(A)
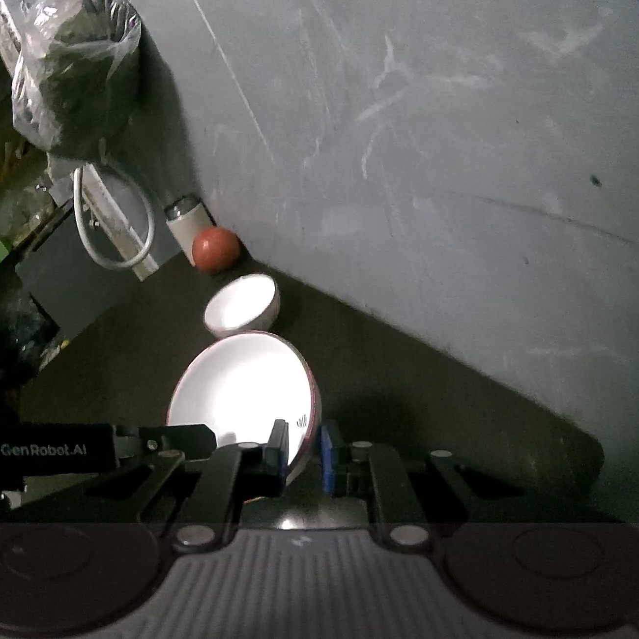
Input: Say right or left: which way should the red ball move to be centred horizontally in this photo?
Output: Right
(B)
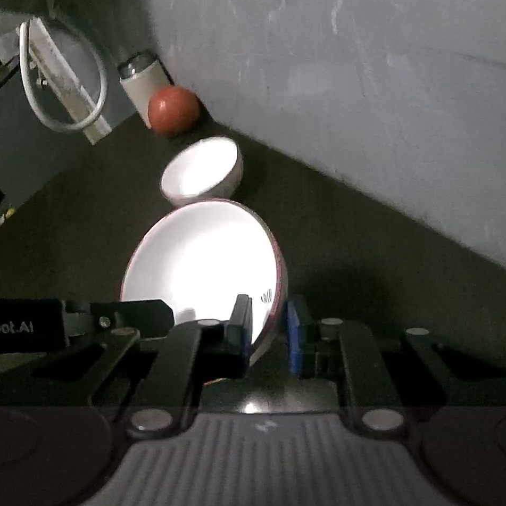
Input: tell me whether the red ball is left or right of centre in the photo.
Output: Left
